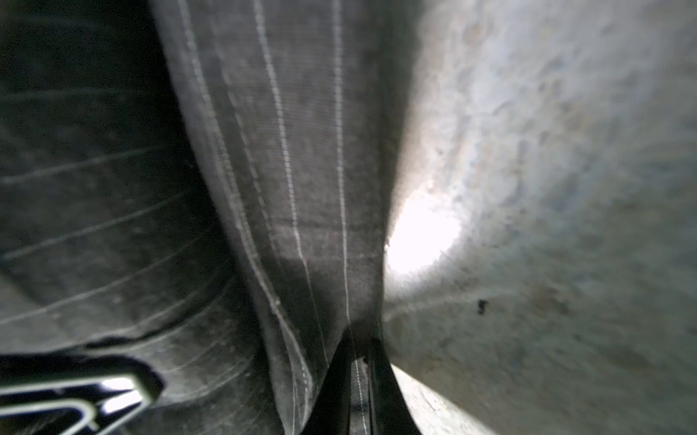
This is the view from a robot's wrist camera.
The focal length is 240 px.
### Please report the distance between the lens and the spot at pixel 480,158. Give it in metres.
0.046 m.

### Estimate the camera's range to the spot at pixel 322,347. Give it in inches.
3.8 in.

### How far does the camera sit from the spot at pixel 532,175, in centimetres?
4.3 cm.

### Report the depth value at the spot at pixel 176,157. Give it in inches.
2.4 in.

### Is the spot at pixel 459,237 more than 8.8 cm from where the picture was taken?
No.

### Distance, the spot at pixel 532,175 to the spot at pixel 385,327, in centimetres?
6.5 cm.

